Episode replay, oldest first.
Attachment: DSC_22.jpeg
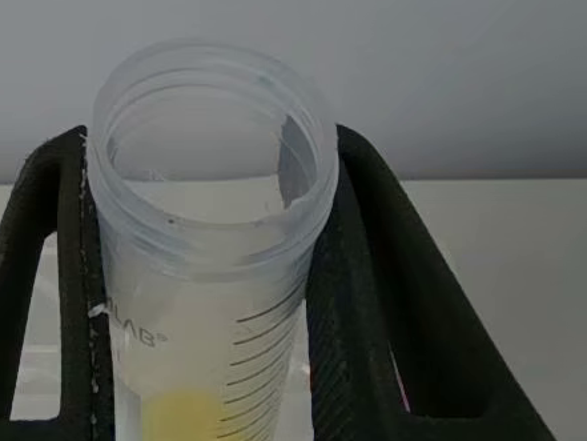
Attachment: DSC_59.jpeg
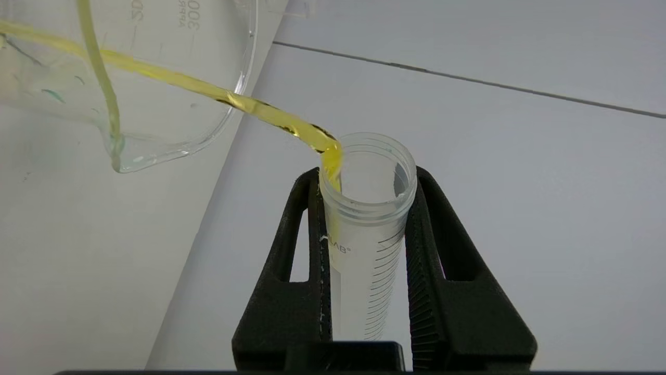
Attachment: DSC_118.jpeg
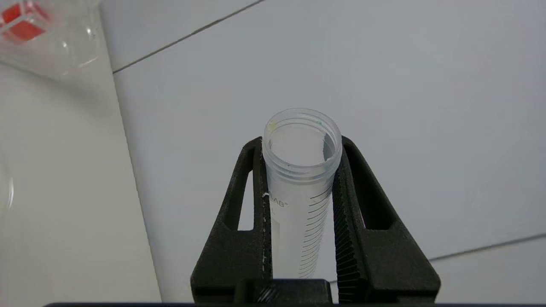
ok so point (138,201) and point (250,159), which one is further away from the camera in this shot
point (138,201)
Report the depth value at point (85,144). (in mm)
356
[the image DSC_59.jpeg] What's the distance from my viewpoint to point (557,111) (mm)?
392
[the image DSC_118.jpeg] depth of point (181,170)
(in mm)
416
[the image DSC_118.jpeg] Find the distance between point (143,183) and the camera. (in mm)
429
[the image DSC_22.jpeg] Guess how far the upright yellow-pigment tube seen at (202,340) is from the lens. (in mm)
122
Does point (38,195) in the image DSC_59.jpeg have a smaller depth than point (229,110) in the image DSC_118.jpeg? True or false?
true
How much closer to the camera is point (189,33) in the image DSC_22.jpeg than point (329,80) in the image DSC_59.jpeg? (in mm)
125
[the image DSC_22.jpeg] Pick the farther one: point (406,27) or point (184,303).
point (406,27)
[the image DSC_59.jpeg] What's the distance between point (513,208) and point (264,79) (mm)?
324
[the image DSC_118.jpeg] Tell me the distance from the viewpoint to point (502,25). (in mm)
321
